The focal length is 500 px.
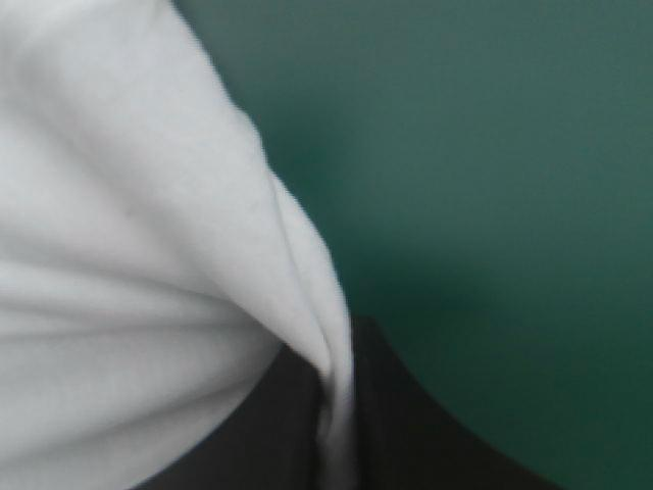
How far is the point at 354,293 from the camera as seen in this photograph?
13.1 cm

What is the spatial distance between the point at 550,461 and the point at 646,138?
0.303 ft

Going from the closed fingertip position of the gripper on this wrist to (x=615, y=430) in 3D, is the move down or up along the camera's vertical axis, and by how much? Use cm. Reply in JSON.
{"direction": "down", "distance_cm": 2.7}

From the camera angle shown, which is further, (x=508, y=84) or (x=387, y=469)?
(x=508, y=84)

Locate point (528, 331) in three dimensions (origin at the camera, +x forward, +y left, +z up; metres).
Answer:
(0.137, -0.055, -0.030)

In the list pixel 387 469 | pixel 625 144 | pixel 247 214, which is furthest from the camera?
pixel 625 144

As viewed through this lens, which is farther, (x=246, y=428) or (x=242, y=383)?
(x=242, y=383)

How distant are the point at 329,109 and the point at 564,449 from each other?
116 mm

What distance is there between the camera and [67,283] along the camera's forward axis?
0.111 metres

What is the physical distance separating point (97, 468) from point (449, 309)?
9.5 cm

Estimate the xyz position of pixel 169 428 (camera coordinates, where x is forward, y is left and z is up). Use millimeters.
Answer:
(122, 37, -50)

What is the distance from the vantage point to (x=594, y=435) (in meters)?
0.144

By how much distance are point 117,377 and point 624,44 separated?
0.144m

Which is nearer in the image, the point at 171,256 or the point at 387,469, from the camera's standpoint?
the point at 387,469

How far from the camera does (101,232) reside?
108 mm

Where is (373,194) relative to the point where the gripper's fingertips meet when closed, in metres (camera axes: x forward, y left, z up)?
(0.005, -0.011, 0.039)

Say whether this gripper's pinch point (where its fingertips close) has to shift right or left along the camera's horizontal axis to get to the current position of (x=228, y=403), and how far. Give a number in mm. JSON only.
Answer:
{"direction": "left", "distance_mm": 25}

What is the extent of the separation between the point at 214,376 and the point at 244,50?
7.6 centimetres

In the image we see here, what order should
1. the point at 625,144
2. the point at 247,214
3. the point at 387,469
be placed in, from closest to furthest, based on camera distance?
the point at 387,469, the point at 247,214, the point at 625,144

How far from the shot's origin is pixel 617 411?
0.143 metres

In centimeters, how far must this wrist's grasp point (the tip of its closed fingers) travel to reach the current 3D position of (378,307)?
1.8

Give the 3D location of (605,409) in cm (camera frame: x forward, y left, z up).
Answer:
(14.3, -7.9, -5.3)

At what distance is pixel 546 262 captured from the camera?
134mm

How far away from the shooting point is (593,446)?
145mm

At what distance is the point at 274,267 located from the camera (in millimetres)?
103

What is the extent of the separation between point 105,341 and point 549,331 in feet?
0.371

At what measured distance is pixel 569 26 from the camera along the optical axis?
0.122 meters
